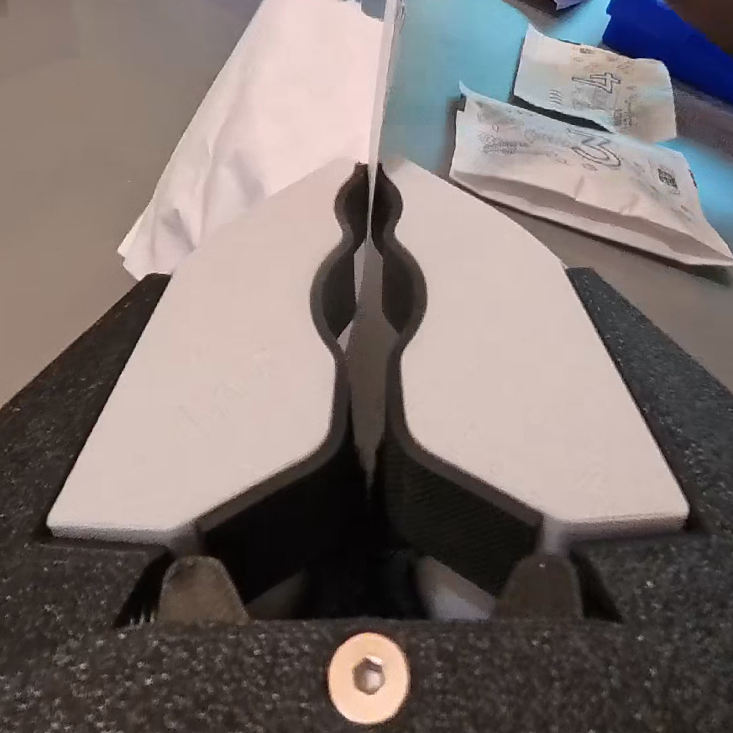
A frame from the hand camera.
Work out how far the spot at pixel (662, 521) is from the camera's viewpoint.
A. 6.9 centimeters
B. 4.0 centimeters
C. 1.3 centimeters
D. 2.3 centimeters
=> A.
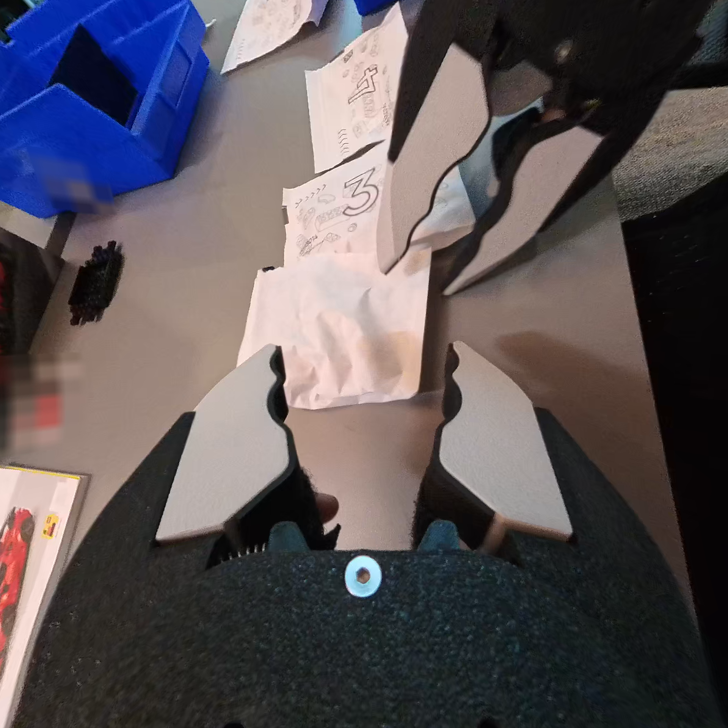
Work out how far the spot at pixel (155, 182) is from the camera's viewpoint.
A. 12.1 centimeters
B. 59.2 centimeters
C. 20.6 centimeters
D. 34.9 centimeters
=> D.
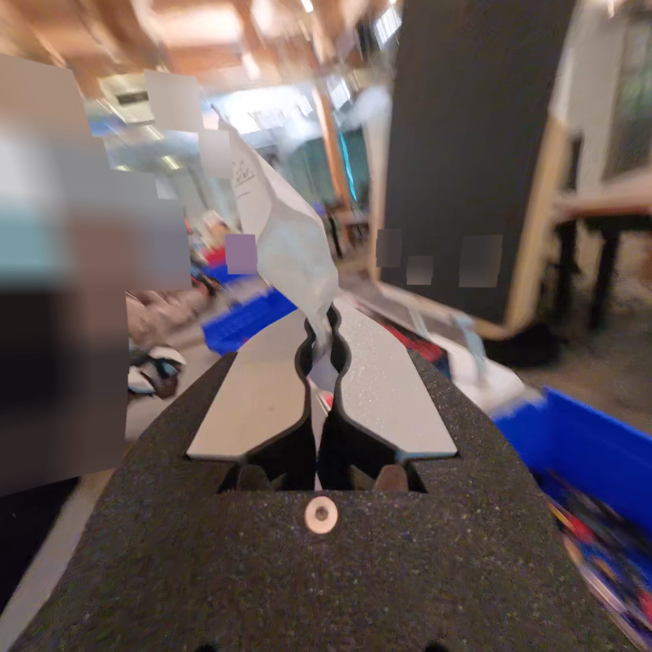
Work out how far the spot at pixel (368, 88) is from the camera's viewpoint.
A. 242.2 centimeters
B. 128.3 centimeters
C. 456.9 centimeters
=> C.
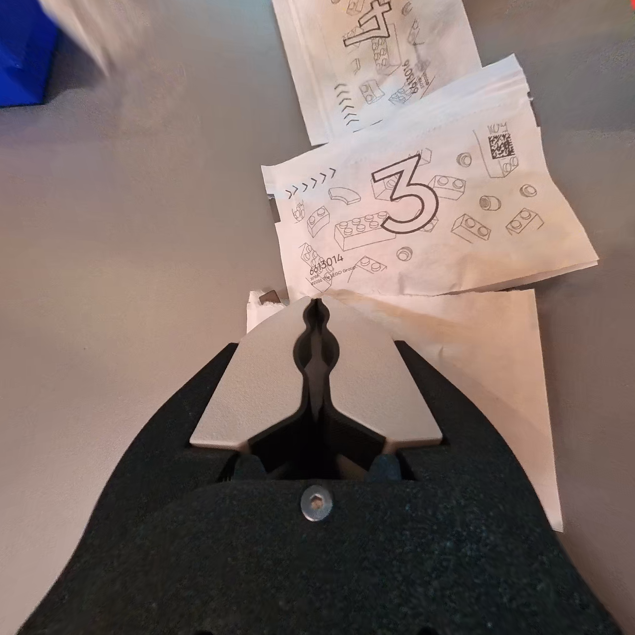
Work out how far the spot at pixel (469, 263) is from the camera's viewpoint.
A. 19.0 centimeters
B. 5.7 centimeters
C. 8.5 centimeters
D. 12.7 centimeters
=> D.
